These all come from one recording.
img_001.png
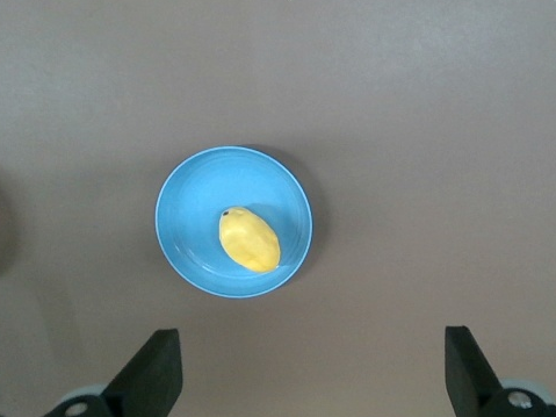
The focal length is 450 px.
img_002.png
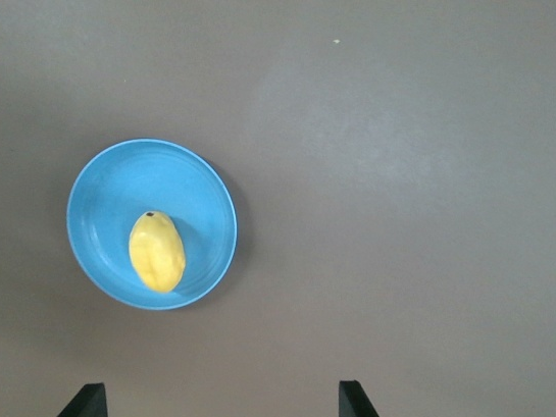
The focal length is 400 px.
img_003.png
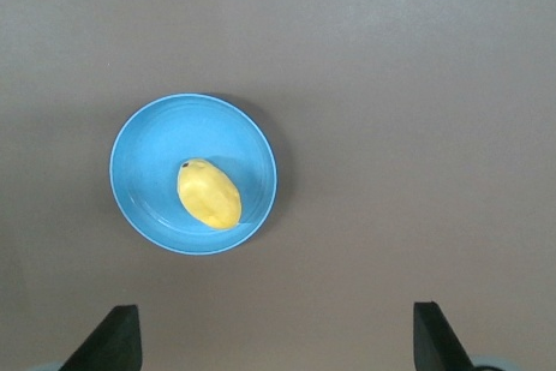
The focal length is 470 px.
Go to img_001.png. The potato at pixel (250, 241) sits 38.0 cm from the gripper's fingertips.
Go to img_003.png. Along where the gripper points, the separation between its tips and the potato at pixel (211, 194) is 35.0 cm.
